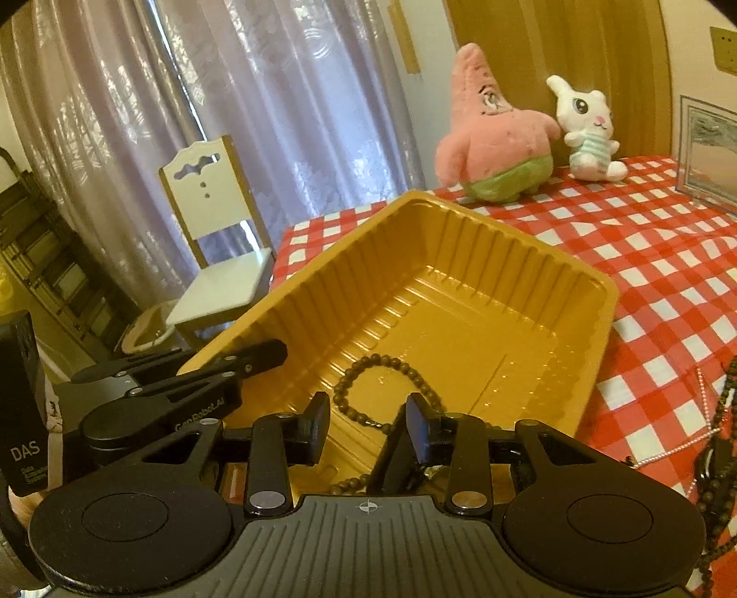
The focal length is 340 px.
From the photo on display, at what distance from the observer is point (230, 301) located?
1.174m

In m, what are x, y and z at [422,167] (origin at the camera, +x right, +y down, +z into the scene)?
(0.213, -0.601, 1.274)

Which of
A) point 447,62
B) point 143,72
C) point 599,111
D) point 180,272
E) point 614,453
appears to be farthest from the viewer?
point 180,272

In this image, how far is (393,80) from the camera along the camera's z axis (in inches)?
41.93

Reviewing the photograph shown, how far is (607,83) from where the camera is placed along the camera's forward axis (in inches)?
16.12

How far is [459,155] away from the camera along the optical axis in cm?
42.3

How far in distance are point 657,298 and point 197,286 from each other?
150.0 cm

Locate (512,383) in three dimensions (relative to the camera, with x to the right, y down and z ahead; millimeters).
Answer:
(112, 51, 251)

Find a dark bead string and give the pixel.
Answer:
(708, 497)

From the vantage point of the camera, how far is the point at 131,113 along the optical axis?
101.9cm

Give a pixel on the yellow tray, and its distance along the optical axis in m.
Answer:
(576, 272), 0.241 m

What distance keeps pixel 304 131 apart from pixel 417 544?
144.6 centimetres

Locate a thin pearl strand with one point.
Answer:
(693,441)

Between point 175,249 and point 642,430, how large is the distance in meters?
1.776

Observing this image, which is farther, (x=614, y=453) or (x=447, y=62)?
(x=447, y=62)

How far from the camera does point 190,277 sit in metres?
1.579

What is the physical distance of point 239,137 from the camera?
1.194 meters

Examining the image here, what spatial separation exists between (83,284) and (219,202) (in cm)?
102.5

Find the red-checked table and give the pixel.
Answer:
[668, 258]

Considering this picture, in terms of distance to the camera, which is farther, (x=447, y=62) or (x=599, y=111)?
(x=447, y=62)

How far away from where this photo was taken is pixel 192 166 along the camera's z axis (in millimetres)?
1191
